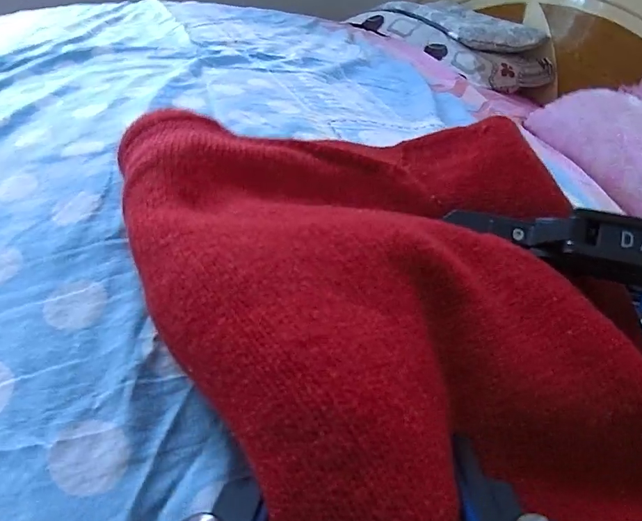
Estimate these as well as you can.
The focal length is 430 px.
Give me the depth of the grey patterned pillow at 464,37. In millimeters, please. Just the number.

977

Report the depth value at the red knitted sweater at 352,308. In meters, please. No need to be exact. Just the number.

0.11

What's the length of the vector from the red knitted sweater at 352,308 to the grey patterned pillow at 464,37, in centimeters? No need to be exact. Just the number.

113

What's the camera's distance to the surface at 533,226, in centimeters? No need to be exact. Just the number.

16

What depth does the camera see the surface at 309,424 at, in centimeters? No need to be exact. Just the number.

8

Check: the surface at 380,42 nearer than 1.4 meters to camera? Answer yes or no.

Yes

